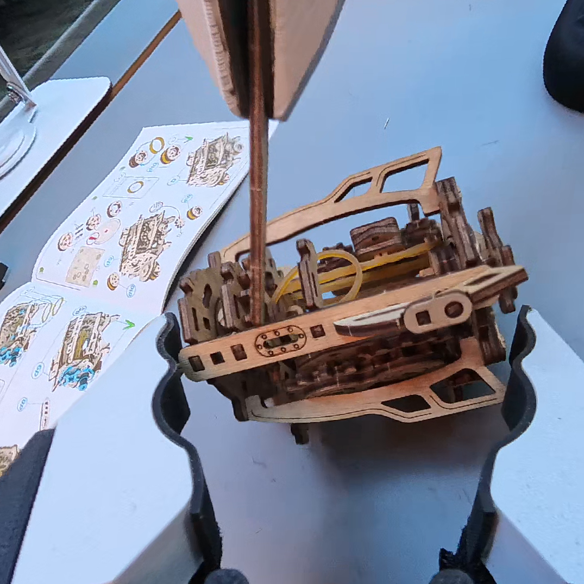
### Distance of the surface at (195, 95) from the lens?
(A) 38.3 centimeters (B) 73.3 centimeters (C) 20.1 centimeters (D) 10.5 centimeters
(A) 38.3 centimeters

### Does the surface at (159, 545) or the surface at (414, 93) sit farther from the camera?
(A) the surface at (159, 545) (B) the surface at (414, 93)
(B) the surface at (414, 93)

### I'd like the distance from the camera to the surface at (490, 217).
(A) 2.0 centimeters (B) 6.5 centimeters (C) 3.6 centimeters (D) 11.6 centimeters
(D) 11.6 centimeters

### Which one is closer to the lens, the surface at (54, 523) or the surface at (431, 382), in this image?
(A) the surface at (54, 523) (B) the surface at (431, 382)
(A) the surface at (54, 523)

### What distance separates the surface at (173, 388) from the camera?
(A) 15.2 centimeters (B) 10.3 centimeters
(B) 10.3 centimeters

